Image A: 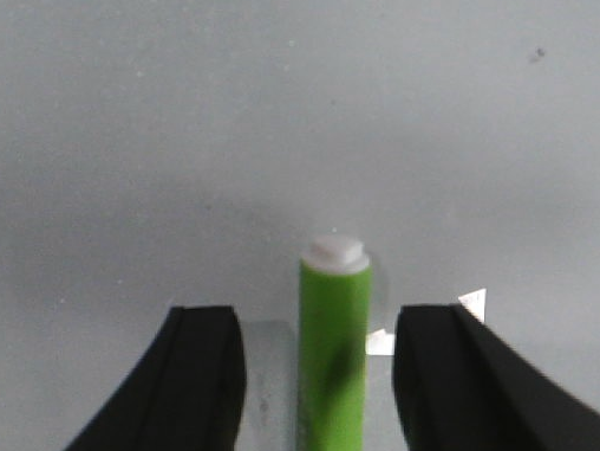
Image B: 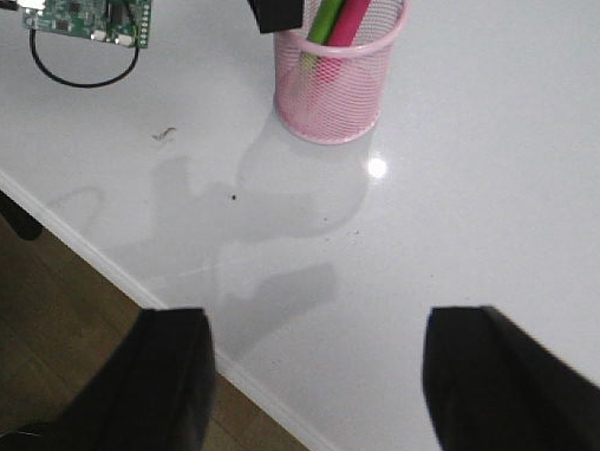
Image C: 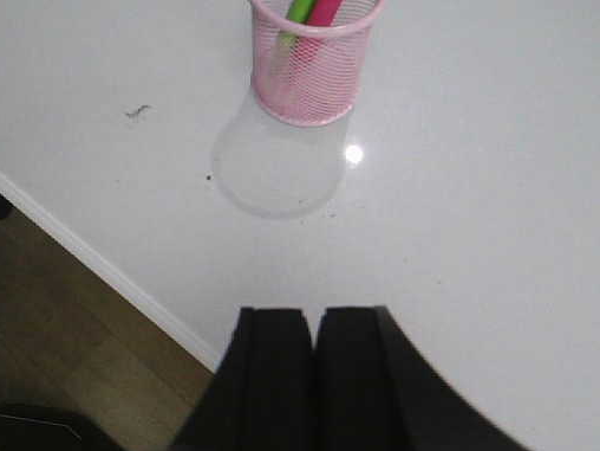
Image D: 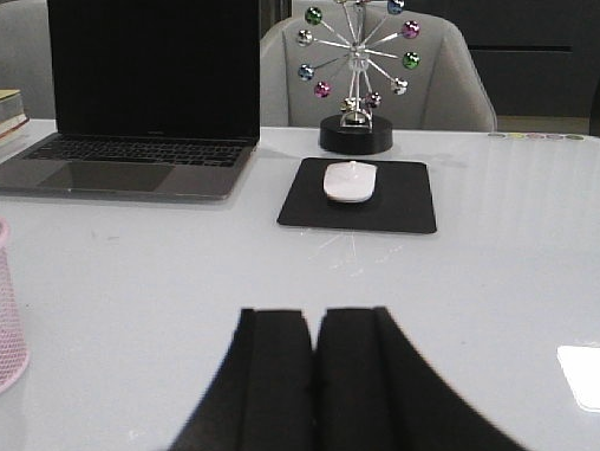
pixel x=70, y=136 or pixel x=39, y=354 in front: pixel x=39, y=354
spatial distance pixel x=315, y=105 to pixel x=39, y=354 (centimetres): 72.4
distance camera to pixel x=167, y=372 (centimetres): 39.9
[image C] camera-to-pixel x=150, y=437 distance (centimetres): 106.3
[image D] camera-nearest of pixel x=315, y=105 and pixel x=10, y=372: pixel x=10, y=372
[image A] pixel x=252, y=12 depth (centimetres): 12.7
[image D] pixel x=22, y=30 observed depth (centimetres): 115.9
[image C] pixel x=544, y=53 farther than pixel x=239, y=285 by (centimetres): 9.6
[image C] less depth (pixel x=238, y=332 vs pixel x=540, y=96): pixel x=238, y=332
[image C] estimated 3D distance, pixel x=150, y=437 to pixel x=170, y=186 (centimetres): 80.2
